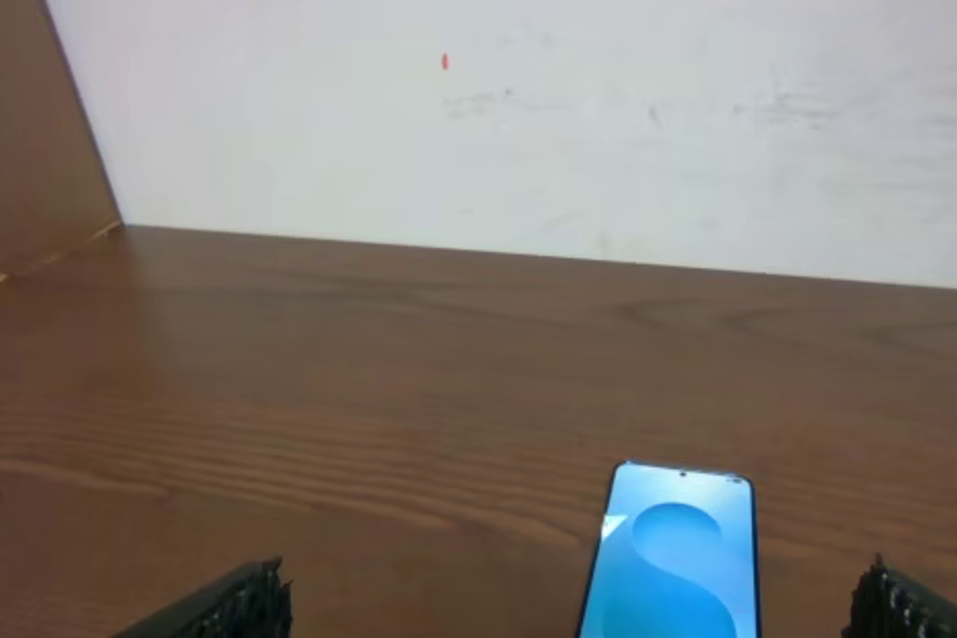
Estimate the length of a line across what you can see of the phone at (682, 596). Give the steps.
True size ~ 7.4 cm
Opposite edges: (586, 596), (756, 596)
Size in the image = 756 - 586 = 170 px
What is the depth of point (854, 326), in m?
0.524
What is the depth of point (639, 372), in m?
0.457
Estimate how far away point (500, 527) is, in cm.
33.1
